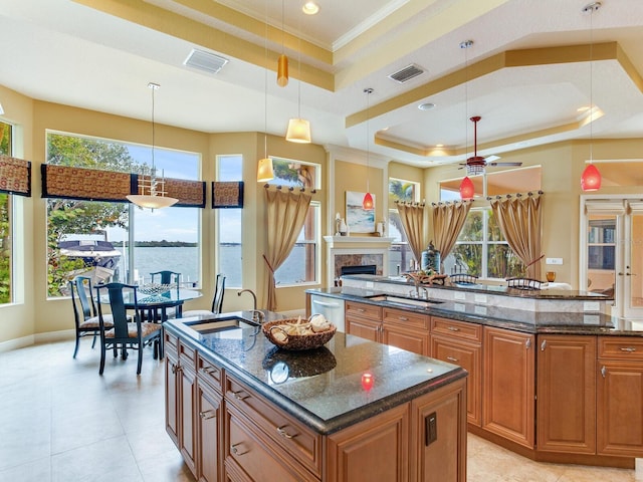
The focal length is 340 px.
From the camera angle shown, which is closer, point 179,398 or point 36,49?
point 179,398

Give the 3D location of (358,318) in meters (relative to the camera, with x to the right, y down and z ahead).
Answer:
(0.41, 0.86, 3.81)

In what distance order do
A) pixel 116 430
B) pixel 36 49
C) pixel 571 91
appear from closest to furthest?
pixel 116 430 < pixel 36 49 < pixel 571 91

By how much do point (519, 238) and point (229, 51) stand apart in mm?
6306

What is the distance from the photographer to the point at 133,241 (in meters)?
5.79

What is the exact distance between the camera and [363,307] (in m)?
3.76

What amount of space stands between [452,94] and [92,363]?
5555 millimetres

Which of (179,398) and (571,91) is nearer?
(179,398)

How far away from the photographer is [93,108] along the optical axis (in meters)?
5.27

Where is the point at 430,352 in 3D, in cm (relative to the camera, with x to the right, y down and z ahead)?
(96, 99, 302)

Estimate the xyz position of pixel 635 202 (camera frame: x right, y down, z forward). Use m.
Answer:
(5.69, -0.70, 6.21)

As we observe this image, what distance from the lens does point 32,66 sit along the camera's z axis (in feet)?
12.9

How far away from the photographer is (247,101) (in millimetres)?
4875

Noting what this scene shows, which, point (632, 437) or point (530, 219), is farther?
point (530, 219)

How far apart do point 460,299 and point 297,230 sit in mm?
3755

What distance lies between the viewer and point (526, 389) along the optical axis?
2.44 m

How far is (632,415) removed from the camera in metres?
2.32

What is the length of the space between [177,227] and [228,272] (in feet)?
4.01

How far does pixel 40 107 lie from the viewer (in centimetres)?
499

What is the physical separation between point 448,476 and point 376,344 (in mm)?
682

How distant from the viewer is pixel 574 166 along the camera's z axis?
6324 mm

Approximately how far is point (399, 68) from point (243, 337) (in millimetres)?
3142

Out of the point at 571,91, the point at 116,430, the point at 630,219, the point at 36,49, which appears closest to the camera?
the point at 116,430
